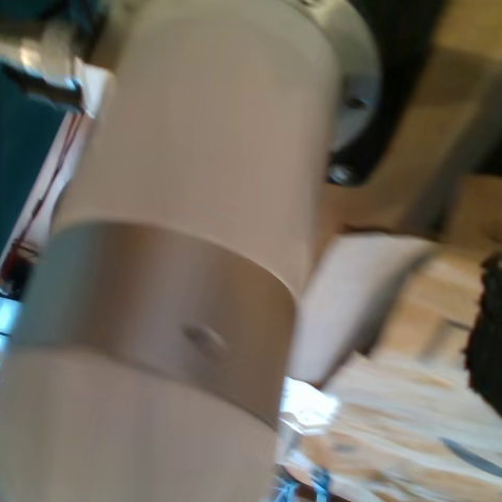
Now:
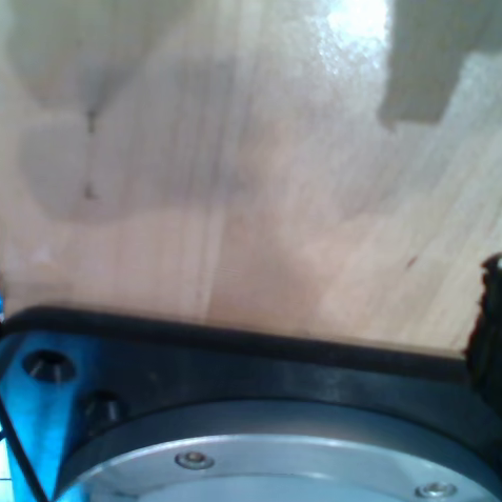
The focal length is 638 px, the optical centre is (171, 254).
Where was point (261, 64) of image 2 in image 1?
out of view
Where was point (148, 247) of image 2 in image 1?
out of view
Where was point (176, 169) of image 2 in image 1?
out of view
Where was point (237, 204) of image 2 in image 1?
out of view
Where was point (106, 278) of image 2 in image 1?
out of view
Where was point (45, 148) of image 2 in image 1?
out of view
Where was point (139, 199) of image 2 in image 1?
out of view
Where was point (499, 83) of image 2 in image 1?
out of view
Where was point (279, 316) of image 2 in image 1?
out of view
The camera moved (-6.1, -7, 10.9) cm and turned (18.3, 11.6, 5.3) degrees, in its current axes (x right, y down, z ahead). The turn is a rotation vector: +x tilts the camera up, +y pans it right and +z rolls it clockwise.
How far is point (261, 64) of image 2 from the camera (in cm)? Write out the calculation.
Match in image 1: out of view, so can't triangulate
Estimated depth ≈ 9.6 cm
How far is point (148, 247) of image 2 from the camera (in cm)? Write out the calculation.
Match in image 1: out of view, so can't triangulate
Estimated depth ≈ 12.3 cm
